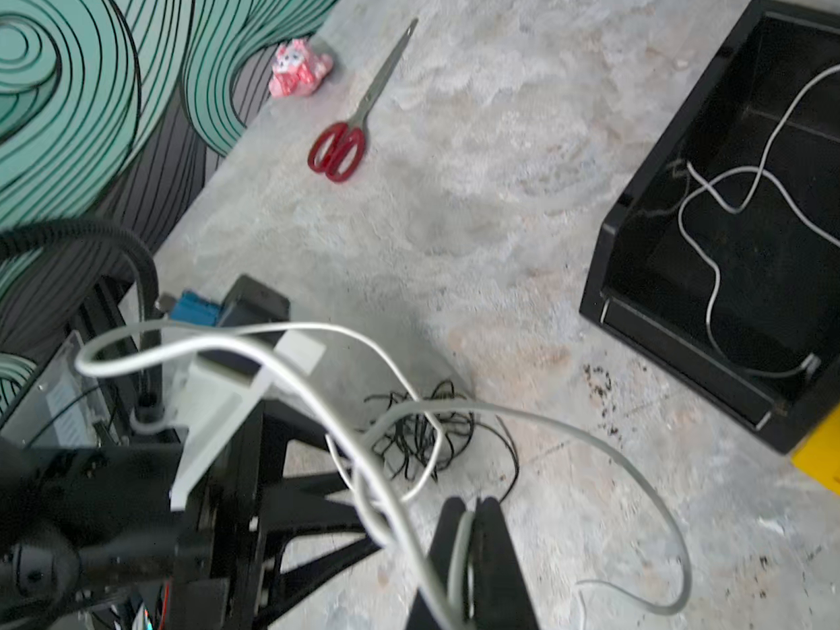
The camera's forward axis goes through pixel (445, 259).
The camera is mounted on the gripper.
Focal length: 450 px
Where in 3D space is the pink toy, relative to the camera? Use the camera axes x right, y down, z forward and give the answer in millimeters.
-169, -182, 455
